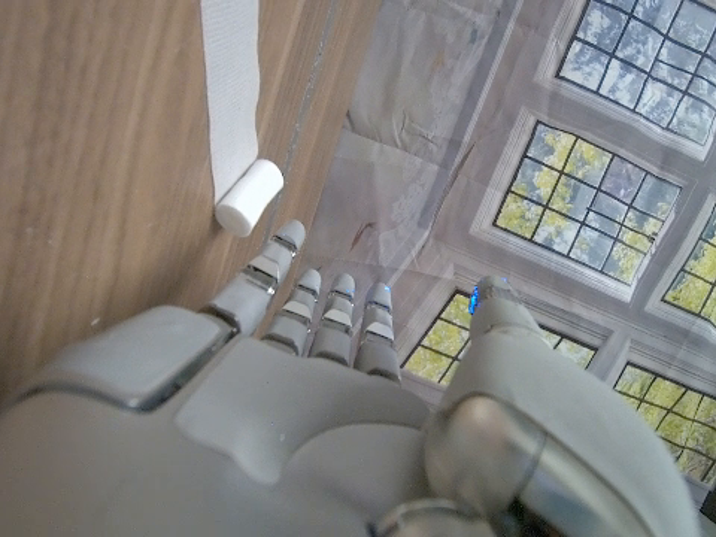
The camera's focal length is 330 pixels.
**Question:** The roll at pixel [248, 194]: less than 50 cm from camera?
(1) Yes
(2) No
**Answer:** (1) Yes

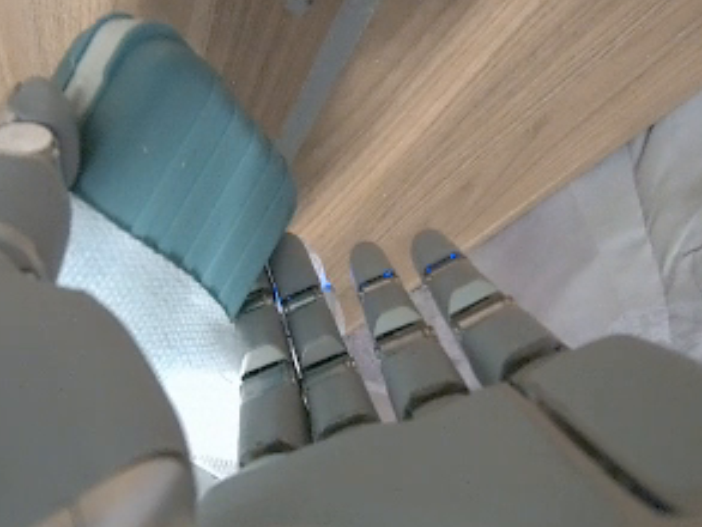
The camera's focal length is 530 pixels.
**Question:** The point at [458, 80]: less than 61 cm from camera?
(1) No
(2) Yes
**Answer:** (2) Yes

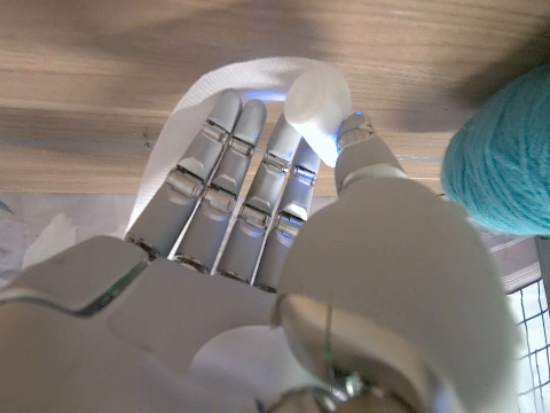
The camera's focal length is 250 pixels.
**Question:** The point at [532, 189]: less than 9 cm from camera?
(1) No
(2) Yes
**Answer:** (1) No

